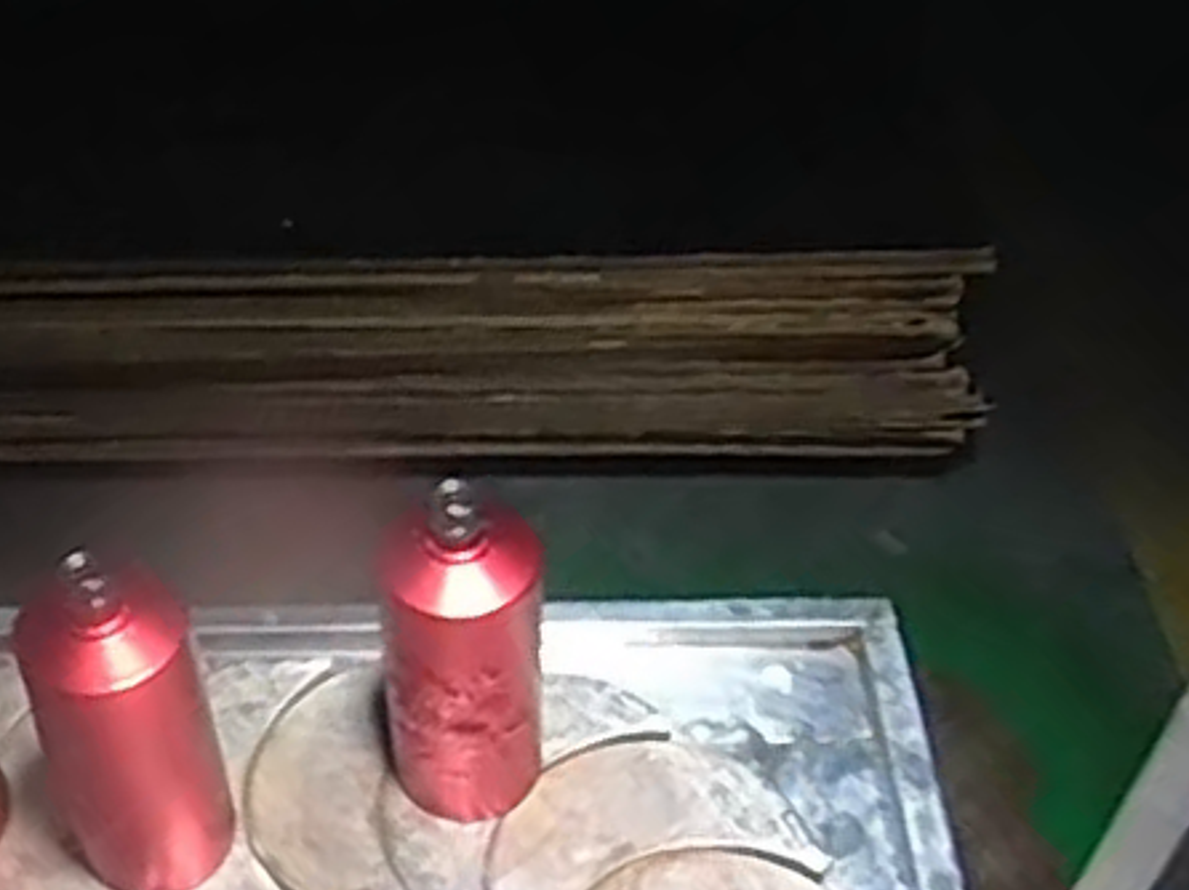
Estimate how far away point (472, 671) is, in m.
0.767
